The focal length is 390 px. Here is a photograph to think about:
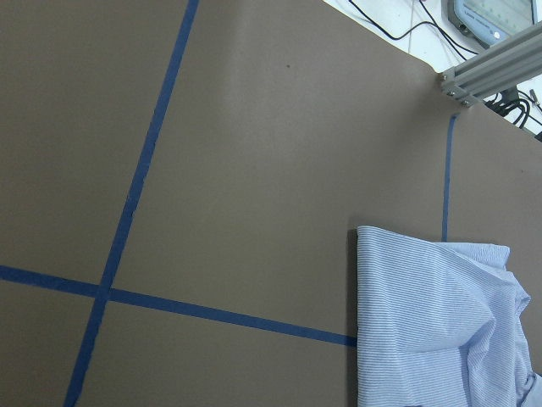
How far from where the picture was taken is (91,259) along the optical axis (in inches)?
12.50

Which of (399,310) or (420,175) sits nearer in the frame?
(399,310)

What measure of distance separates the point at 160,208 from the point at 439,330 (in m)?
0.358

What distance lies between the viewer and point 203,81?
39.6 cm

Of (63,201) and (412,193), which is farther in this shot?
(412,193)

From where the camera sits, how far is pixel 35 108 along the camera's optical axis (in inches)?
12.50

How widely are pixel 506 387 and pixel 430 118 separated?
36.5 cm

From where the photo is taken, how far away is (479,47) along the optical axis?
0.849 metres

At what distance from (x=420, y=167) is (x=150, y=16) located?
1.234 feet

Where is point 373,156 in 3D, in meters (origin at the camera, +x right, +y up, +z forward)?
(0.127, 0.062, 0.492)

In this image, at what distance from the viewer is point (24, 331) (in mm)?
287

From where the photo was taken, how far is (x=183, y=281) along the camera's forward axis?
1.147ft

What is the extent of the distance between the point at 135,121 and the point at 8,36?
0.117m

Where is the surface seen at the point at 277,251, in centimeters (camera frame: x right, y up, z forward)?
(0.6, -4.6, 40.2)

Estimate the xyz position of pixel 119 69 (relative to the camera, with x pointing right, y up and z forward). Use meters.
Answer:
(-0.137, 0.124, 0.357)

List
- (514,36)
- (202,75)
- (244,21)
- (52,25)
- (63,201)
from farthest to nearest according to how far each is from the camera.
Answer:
(514,36) → (244,21) → (202,75) → (52,25) → (63,201)

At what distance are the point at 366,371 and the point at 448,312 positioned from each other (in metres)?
0.148

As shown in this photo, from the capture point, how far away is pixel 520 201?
2.087ft

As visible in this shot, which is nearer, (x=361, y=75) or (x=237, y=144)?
(x=237, y=144)

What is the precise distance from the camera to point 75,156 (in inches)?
12.81

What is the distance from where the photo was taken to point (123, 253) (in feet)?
1.081

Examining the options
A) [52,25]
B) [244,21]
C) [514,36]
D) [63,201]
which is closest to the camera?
[63,201]

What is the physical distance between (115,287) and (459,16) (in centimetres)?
83.3
